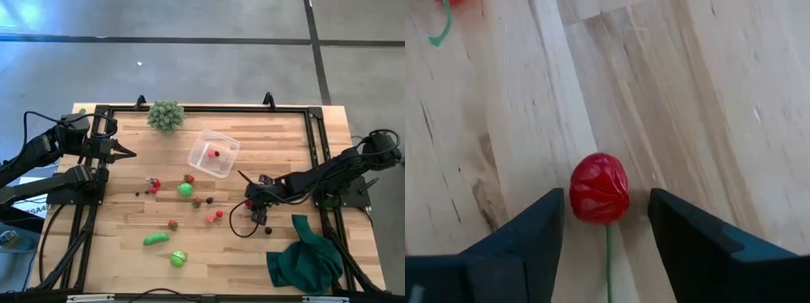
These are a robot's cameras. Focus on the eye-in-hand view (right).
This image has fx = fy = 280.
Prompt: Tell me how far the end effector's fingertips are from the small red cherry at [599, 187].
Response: Roughly 0.015 m.

